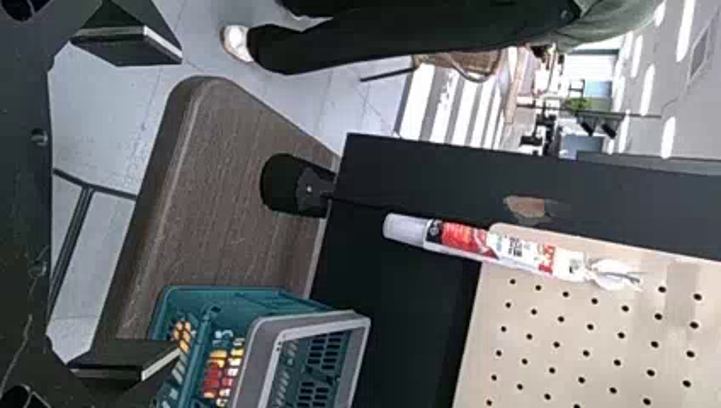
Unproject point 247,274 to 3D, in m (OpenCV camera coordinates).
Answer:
(-0.152, 0.097, 0.493)

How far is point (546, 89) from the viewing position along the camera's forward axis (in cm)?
470.1

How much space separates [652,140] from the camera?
4.041m

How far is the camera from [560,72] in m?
5.148

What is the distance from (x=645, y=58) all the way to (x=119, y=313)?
247.50 inches

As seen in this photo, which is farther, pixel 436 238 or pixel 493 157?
pixel 493 157

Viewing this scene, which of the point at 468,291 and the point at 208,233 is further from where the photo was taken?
the point at 468,291

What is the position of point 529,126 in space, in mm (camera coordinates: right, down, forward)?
(2272, -1027, 4937)

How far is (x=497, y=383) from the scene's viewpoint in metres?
0.435

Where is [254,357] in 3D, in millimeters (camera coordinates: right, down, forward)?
(-93, 135, 319)

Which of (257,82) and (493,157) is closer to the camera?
(493,157)

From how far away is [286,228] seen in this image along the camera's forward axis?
1.825ft

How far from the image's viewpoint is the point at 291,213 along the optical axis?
53.8 cm

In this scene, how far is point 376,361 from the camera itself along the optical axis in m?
0.515

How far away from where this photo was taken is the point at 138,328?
364mm

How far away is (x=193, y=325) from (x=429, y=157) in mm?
388

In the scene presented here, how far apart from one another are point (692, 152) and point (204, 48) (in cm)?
415.4

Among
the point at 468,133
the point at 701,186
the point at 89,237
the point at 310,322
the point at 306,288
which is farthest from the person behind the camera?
the point at 468,133

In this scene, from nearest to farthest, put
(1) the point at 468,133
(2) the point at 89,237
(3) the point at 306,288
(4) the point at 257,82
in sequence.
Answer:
(3) the point at 306,288 → (2) the point at 89,237 → (4) the point at 257,82 → (1) the point at 468,133

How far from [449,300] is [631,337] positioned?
20.1 cm

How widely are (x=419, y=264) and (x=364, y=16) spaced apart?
33.11 inches

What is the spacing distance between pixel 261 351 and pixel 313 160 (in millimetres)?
341

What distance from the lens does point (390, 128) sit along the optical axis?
96.54 inches
